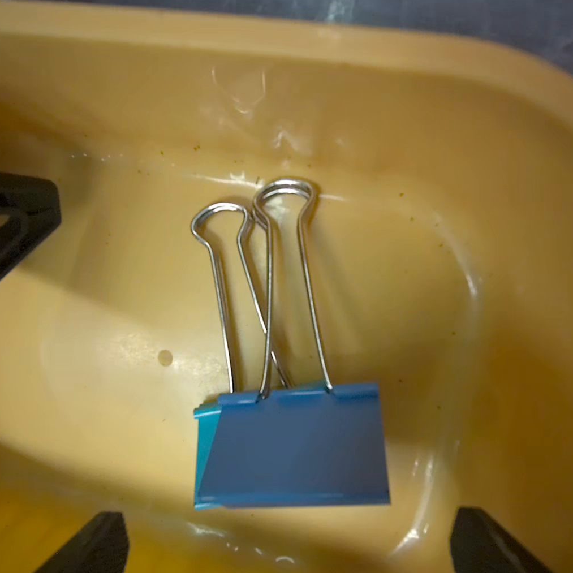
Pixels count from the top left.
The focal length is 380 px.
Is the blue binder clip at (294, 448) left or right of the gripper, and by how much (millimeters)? right 3
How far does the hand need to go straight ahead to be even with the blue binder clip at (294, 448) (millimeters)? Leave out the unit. 28
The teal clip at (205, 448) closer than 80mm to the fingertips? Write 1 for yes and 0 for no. 1
